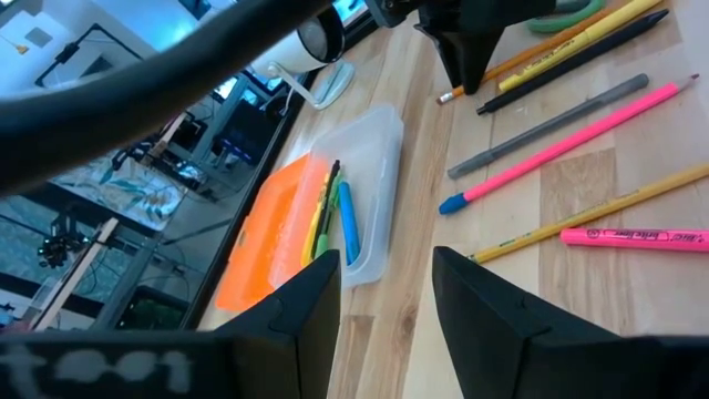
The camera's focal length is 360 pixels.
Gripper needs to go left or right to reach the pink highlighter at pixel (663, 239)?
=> right
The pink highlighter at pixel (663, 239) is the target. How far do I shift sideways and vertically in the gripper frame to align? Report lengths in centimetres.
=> 14.3 centimetres to the right / 2.3 centimetres down
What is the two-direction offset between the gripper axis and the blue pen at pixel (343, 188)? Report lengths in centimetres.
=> 2.6 centimetres to the left / 7.0 centimetres down
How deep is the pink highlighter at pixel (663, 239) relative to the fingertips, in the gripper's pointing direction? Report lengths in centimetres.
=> 6.5 centimetres
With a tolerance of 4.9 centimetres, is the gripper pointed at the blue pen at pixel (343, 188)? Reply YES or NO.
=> NO
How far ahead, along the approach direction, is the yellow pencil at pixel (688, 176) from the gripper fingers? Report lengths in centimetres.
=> 8.7 centimetres
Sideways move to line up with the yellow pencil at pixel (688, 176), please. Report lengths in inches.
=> 6.6 inches to the right
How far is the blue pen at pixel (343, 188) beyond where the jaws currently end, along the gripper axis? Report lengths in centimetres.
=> 29.8 centimetres
